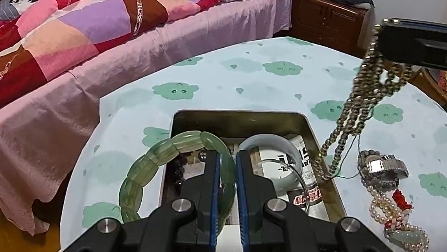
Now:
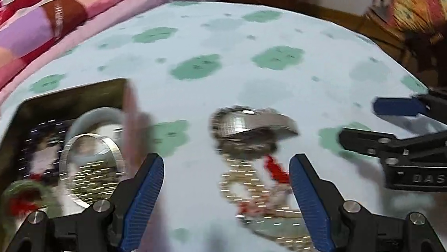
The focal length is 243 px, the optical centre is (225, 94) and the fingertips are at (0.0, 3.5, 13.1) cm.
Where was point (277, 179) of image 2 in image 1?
[401, 206]
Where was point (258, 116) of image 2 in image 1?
[388, 161]
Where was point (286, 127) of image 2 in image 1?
[404, 171]
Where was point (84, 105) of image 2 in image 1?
[235, 125]
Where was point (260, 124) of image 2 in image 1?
[390, 166]
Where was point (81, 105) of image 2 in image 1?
[230, 124]
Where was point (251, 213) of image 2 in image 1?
[392, 227]
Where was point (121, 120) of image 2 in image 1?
[287, 149]
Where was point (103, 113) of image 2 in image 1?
[271, 139]
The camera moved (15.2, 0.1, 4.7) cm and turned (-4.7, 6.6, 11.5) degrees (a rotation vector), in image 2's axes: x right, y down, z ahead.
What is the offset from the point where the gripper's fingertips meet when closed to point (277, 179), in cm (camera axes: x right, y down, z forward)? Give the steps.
Same point in image 1: (401, 206)
Lens distortion: too large to triangulate
Estimated depth ≈ 18.1 cm
Right of the camera ≈ 4.2 cm
Down from the camera ≈ 6.7 cm
From the fingertips = (right, down, depth) - fingertips = (4.2, 6.7, 18.1) - (0.0, 3.5, 13.1) = (4.2, 3.2, 5.0) cm
Between the fingers? no
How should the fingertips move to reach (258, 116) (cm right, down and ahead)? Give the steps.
Same point in image 1: (388, 161)
Lens distortion: too large to triangulate
Estimated depth ≈ 21.6 cm
Right of the camera = (x - centre x) · depth / focal length = (258 - 225) · 21.6 / 243 = 2.9 cm
Down from the camera = (y - centre y) · depth / focal length = (116 - 94) · 21.6 / 243 = 2.0 cm
From the fingertips = (right, down, depth) - fingertips = (2.9, 2.0, 21.6) - (0.0, 3.5, 13.1) = (2.9, -1.5, 8.5) cm
Between the fingers? no
